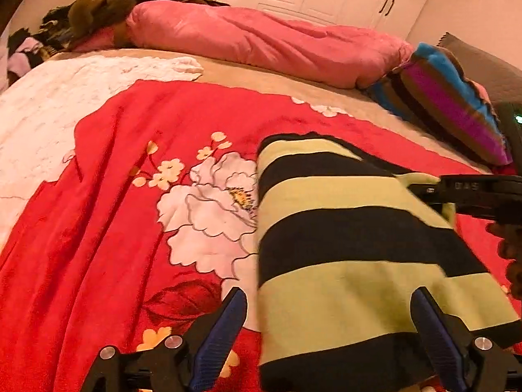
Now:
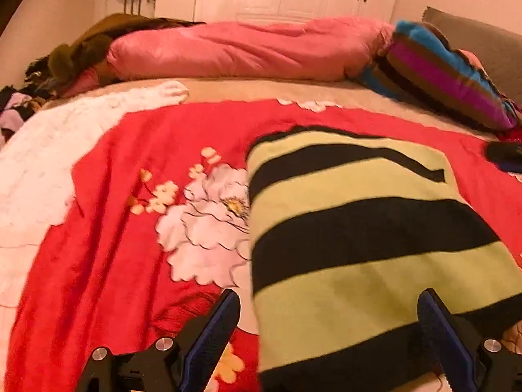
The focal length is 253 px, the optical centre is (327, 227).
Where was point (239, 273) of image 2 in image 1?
[241, 266]
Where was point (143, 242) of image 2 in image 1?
[142, 217]
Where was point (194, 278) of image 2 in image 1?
[194, 264]
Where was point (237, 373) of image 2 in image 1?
[232, 368]
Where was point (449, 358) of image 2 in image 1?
on the gripper
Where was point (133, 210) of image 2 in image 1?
[135, 182]
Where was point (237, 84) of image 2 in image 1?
[251, 74]
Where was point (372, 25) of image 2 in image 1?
[392, 41]
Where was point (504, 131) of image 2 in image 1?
[499, 166]
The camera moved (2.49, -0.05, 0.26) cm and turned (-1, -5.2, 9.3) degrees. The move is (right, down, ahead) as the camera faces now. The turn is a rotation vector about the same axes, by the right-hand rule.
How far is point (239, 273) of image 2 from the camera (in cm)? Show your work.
Same point in image 1: (241, 266)
Lens distortion: too large to triangulate
Depth by eye ≈ 18.4 cm
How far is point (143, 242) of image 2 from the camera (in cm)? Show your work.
Same point in image 1: (142, 217)
Lens distortion: too large to triangulate
Depth by eye ≈ 17.9 cm
